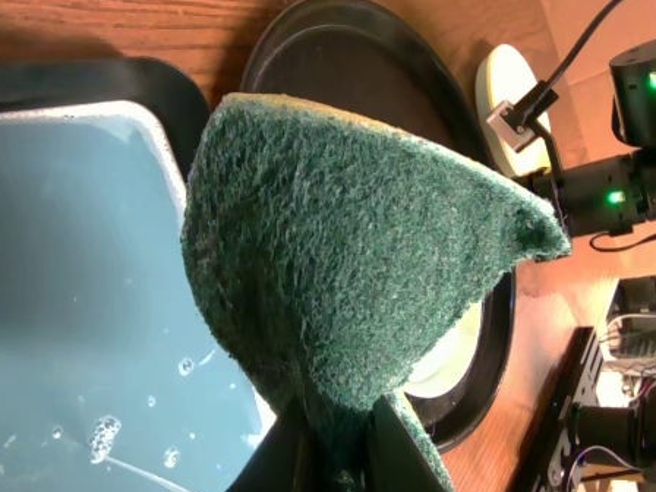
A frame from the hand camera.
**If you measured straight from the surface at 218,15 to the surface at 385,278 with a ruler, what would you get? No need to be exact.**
28 cm

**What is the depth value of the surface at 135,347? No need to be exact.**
22 cm

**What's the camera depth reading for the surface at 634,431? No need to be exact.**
48 cm

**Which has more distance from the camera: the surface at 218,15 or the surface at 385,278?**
the surface at 218,15

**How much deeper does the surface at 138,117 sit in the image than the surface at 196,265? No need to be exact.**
15 cm

